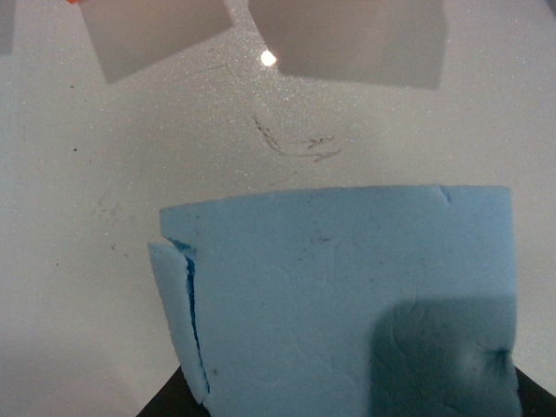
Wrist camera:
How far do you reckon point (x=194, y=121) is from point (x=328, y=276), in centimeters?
11.3 cm

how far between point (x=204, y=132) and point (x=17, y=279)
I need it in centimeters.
10.7 cm

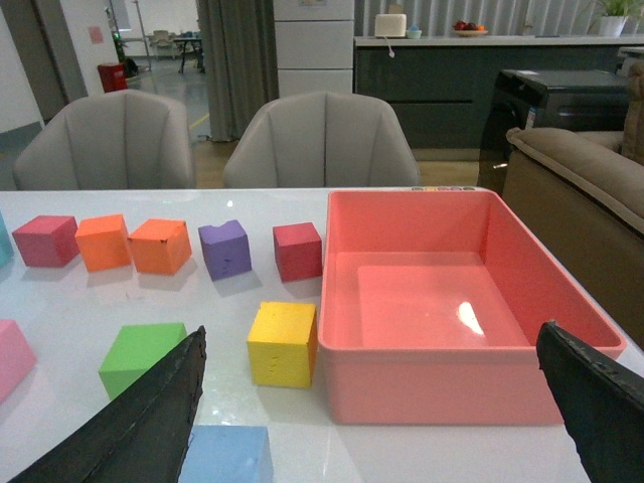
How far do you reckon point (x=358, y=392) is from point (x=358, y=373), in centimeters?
2.6 cm

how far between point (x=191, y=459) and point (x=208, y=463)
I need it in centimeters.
1.3 cm

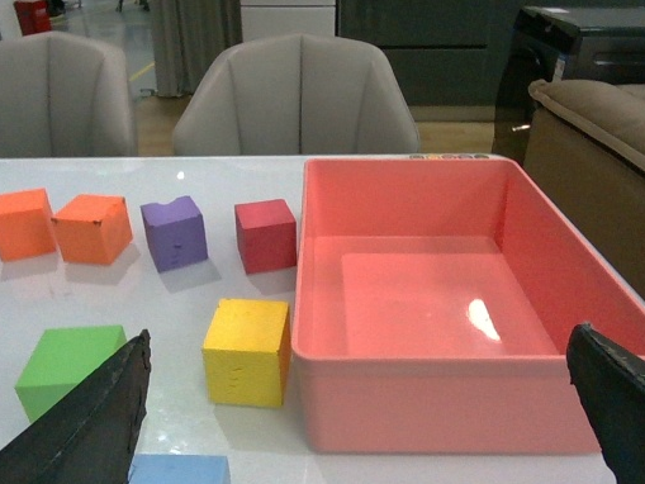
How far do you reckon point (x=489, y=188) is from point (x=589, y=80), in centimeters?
122.6 cm

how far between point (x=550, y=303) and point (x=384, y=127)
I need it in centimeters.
59.3 cm

